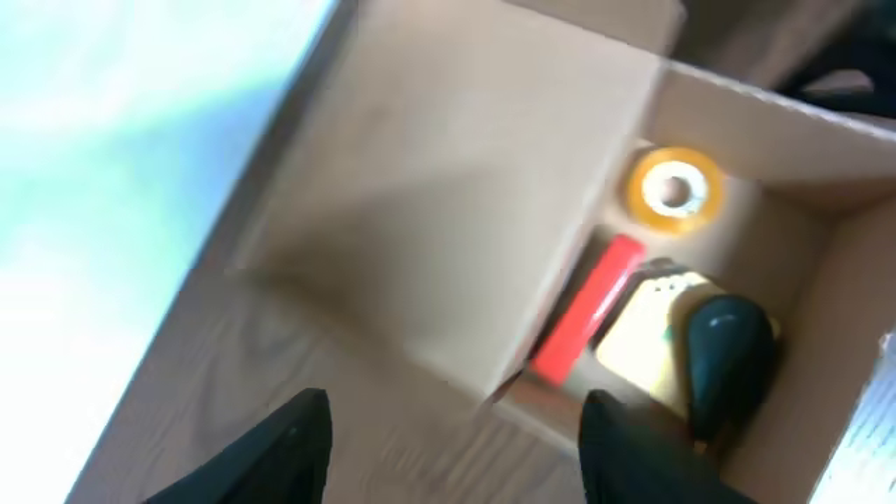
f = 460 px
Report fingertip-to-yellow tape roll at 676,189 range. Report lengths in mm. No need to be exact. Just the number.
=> 260
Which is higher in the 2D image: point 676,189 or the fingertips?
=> point 676,189
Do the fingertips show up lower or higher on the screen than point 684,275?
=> lower
